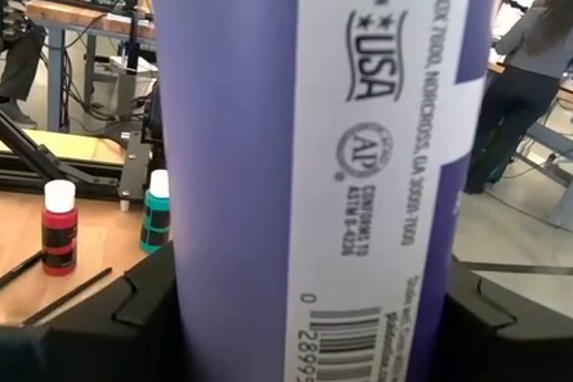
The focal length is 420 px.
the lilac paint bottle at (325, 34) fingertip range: 0.07 m
